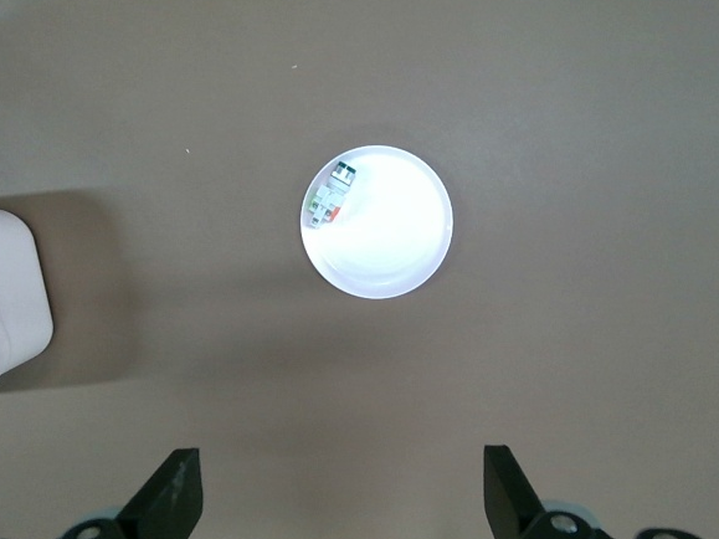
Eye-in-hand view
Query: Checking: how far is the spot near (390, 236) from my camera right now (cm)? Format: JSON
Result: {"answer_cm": 59.8}
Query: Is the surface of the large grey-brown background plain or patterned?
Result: Plain, with tiny specks
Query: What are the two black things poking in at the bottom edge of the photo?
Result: Gripper fingers
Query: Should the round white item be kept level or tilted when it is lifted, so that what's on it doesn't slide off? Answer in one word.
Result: Level
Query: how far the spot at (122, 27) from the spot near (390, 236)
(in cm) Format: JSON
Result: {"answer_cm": 41.0}
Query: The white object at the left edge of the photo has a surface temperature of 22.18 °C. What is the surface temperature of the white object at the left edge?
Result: Its surface temperature is 22.18 °C.
